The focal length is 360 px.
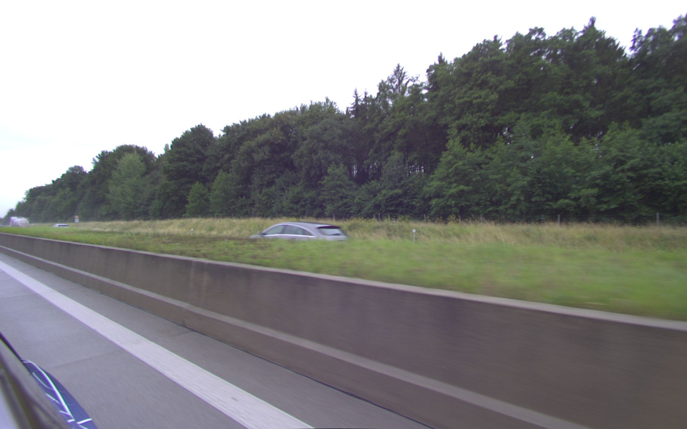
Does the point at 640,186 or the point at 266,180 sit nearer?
the point at 640,186

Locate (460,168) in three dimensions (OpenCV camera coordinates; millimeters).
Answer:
(12056, -4285, 35218)

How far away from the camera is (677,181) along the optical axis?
1009 inches

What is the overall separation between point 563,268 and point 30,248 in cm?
1623

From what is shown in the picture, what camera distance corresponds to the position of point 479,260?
13.1 feet

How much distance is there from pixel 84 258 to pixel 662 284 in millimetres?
9997

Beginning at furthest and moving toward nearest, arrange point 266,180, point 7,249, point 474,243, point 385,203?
point 266,180
point 385,203
point 7,249
point 474,243

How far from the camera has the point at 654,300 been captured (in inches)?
82.0

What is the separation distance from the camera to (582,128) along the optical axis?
125ft

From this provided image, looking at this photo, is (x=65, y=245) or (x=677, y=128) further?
(x=677, y=128)

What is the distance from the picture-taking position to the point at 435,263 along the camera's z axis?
3815mm

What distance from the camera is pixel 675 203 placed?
86.3 ft

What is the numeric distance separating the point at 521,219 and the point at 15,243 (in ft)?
114

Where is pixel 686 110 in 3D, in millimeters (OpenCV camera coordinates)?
(28840, -8293, 29598)

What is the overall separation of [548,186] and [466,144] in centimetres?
1080

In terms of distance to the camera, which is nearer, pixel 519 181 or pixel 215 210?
pixel 519 181

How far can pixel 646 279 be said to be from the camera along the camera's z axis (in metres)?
2.66

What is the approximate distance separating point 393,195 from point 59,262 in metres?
34.9

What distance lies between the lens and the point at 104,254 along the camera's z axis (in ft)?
24.7

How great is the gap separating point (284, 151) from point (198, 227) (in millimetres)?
23458

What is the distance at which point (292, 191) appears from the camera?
56.9 meters

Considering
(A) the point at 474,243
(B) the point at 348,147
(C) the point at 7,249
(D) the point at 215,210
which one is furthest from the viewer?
(D) the point at 215,210

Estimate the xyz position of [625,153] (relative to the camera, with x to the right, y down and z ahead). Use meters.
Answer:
(22.11, -4.48, 27.50)
